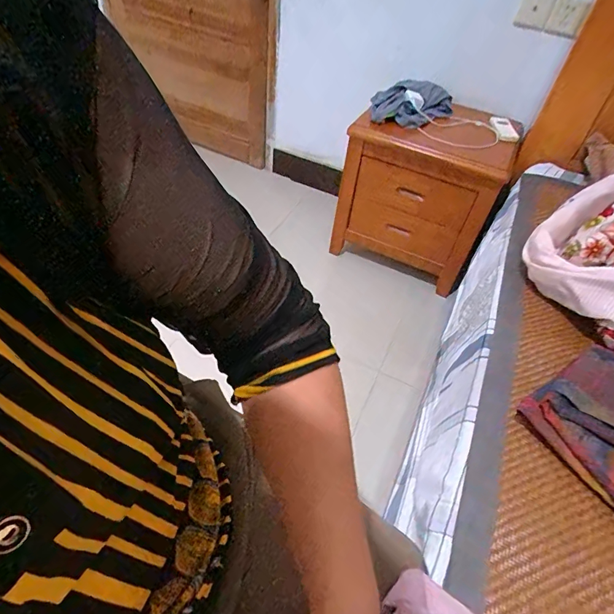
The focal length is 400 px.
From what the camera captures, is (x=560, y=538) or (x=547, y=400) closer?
(x=560, y=538)

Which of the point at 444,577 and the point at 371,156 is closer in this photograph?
the point at 444,577

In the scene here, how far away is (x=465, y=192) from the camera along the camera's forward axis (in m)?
1.228

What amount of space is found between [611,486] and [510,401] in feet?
0.508

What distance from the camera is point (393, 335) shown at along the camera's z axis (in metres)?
1.701

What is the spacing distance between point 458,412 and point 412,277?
944 mm

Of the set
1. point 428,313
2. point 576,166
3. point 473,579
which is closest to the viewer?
point 473,579

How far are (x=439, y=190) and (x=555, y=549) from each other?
3.314ft

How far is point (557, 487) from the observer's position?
539 mm

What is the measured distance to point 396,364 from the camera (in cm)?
170.0

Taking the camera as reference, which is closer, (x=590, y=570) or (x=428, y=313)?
(x=590, y=570)

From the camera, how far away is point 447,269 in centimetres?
143.1

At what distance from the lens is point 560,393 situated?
56.5 centimetres

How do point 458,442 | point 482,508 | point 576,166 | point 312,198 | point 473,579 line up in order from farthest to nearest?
1. point 312,198
2. point 576,166
3. point 458,442
4. point 482,508
5. point 473,579

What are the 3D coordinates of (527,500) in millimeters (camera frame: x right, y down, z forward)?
(287, 253, 527)

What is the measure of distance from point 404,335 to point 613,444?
1138 mm

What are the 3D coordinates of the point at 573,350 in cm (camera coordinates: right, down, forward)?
(43.2, 7.0, 65.4)

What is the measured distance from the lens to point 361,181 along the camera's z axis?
1.398 m

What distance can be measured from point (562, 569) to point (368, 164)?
1195 millimetres

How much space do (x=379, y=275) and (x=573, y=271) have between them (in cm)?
95.0

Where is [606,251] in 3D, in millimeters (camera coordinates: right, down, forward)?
(535, -99, 720)

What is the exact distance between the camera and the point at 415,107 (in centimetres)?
135.2

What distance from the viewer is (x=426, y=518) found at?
550mm
